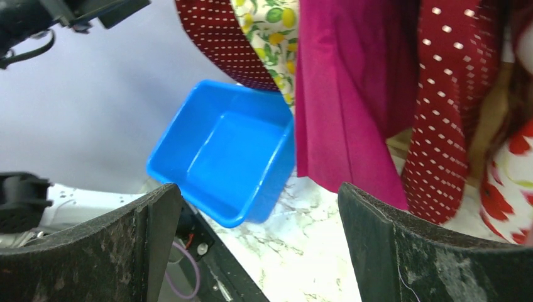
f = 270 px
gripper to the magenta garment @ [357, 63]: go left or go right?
right
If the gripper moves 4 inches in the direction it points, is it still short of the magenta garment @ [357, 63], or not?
yes
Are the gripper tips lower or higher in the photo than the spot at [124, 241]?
higher
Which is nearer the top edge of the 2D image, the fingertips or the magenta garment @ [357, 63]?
the magenta garment @ [357, 63]
